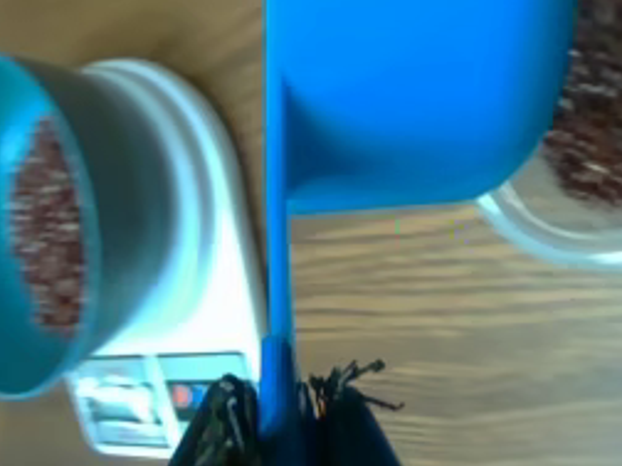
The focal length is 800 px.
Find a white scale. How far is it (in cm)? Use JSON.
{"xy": [186, 341], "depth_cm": 41.8}
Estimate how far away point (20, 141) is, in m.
0.45
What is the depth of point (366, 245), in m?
0.38
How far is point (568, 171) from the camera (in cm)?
28.5
